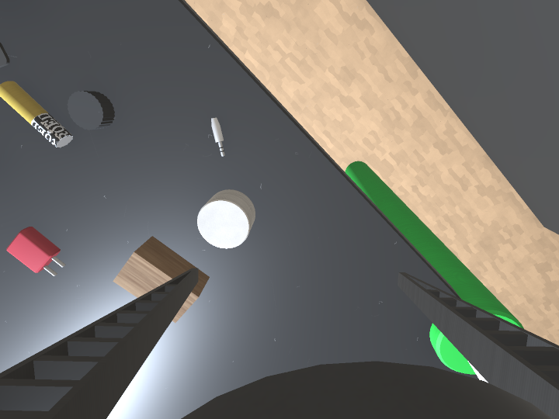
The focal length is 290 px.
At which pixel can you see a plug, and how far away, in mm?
(217, 134), 264 mm

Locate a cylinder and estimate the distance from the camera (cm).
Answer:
[227,219], 26.5 cm

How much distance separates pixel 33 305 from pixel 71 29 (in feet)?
1.093

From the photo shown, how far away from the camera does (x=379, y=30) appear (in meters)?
0.883

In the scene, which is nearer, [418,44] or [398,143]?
[418,44]

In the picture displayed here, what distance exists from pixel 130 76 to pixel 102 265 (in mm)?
215

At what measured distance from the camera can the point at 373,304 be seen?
0.324 metres

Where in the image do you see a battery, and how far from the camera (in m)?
(34, 114), 0.263 m

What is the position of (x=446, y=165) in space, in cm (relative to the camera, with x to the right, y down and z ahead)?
(58.5, -15.4, 100.7)

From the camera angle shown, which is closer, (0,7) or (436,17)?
(0,7)

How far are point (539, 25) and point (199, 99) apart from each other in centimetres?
52.7

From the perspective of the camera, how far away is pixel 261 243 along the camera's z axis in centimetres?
30.8

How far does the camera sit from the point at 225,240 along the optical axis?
274 mm

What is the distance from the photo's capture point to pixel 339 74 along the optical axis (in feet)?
3.067

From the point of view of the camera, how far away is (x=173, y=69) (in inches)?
10.02

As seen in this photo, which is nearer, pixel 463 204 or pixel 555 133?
pixel 555 133

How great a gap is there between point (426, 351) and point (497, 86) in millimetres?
617

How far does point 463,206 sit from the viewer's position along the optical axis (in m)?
1.052

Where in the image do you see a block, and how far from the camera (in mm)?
(156, 271), 289 mm

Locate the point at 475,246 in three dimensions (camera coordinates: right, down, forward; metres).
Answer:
(0.755, 0.142, 1.103)

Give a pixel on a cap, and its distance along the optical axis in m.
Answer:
(91, 109), 0.257 m

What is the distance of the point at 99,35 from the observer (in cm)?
25.0
